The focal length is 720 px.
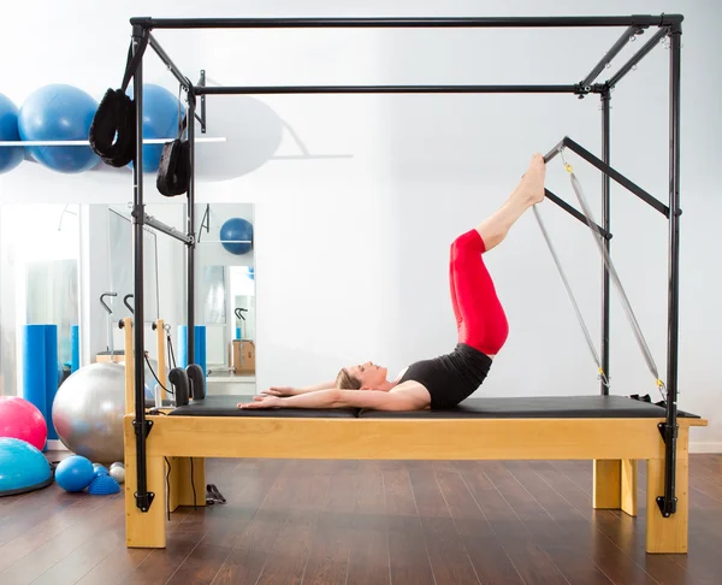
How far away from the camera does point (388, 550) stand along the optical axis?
8.46 ft

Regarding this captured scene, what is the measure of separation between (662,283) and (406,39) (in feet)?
7.49

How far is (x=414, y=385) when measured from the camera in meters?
2.87

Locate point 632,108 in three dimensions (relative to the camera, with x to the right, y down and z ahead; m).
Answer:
(1.75, -1.19, 4.64)

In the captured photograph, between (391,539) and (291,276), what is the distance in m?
2.29

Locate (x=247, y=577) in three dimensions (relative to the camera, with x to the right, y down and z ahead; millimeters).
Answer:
(-367, 918, 2316)

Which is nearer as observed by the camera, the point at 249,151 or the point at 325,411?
the point at 325,411

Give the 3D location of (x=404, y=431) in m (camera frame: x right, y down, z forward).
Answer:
(0.16, 0.50, 2.58)

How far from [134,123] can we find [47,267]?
2230 millimetres

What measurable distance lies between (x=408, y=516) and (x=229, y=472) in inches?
50.2

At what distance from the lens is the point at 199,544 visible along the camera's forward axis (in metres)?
2.65

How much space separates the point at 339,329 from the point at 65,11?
9.07 feet

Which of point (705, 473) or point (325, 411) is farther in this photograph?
point (705, 473)

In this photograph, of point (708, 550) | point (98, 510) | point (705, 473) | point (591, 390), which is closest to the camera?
point (708, 550)

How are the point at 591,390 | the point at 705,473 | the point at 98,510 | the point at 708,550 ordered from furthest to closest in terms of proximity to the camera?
the point at 591,390 > the point at 705,473 > the point at 98,510 > the point at 708,550

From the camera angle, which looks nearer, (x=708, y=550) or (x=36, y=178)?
(x=708, y=550)

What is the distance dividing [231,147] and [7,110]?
1314mm

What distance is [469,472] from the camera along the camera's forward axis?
391 cm

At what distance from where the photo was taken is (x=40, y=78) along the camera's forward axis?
15.4ft

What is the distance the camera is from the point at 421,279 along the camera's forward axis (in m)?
4.65

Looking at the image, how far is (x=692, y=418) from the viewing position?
2584 millimetres

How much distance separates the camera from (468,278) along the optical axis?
298 centimetres

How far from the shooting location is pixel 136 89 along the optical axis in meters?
2.61
